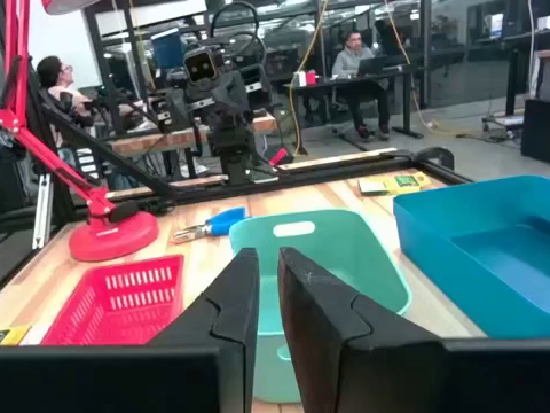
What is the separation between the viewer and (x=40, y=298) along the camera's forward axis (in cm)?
46.5

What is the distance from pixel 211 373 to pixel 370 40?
16.276 ft

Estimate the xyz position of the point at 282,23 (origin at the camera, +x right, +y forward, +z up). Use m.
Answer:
(0.080, 4.462, 2.173)

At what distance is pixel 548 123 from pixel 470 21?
1984 millimetres

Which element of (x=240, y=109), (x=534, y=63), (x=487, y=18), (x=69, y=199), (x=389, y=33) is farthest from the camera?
(x=389, y=33)

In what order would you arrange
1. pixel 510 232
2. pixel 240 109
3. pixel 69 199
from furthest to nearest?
pixel 69 199 > pixel 240 109 > pixel 510 232

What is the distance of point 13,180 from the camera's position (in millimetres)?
2958

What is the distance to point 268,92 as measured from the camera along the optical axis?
22.14 inches

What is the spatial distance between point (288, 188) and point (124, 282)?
430 millimetres

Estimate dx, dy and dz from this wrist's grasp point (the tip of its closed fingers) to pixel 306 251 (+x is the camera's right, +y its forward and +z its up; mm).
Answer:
(35, 327, -34)

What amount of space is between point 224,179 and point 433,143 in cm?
382.0

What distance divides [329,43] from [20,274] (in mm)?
4505

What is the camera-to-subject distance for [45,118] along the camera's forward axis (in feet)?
2.140

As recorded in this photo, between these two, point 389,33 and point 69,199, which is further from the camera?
point 389,33

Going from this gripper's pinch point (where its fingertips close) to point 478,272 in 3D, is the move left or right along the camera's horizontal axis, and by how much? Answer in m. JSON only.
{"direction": "right", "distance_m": 0.166}

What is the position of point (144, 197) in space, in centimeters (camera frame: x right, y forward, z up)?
(-27.2, 76.0, 1.8)

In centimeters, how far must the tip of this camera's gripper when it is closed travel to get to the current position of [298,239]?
32.8

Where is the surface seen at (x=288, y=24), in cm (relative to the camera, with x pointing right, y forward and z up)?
(14.8, 446.2, 215.7)

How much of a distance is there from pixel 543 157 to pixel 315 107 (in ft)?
8.178

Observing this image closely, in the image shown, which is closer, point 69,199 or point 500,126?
point 69,199

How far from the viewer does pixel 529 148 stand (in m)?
3.354

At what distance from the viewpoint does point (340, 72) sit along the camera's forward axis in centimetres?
420.6

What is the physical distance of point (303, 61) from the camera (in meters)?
4.411

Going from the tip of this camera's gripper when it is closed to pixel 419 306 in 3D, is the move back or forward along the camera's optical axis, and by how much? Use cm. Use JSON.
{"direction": "forward", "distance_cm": 27.1}

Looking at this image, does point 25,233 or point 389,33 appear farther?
point 389,33

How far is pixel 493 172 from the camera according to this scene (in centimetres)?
316.8

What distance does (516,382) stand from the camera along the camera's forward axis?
3.9 cm
